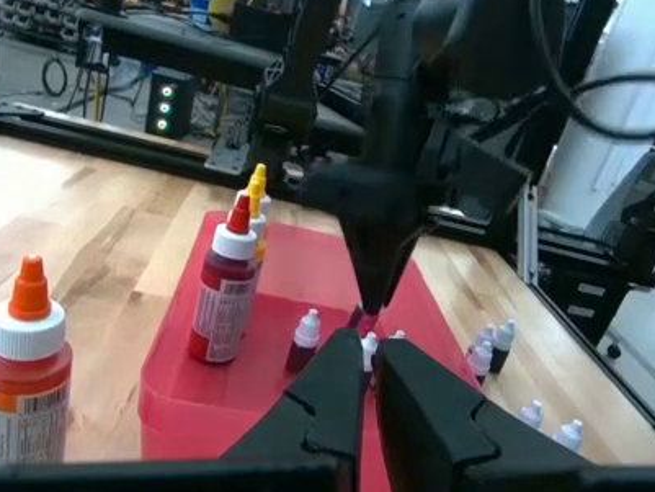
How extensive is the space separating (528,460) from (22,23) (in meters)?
5.13

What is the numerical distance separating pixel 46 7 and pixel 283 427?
16.352 ft

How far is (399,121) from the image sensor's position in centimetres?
32.2

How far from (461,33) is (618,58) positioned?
3.98 metres

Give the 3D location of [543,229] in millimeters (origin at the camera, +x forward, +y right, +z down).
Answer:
(918, 374, -28)

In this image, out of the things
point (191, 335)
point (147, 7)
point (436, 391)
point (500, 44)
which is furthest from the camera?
point (147, 7)

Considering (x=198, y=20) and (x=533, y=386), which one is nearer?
(x=533, y=386)

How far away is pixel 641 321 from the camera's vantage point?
116.63 inches

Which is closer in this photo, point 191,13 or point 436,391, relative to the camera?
point 436,391

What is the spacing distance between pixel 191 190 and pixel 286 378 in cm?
37.4

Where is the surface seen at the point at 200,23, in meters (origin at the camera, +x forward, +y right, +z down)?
(1.262, -0.301, -0.525)

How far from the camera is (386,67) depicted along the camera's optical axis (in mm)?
332

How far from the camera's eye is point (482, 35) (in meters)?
0.27

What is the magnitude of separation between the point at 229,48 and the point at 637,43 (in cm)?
343.3

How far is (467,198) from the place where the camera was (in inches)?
12.81

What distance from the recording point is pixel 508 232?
831 millimetres

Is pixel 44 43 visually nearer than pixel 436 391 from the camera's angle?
No

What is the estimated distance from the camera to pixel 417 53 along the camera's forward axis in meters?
0.31

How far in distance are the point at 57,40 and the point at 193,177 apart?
430.8cm

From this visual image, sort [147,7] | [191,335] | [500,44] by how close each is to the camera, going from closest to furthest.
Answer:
[500,44] → [191,335] → [147,7]

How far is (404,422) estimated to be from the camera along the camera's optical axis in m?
0.08

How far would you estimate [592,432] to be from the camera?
0.45 meters

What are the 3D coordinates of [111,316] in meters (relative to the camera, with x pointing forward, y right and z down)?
(0.409, -0.168, 0.055)
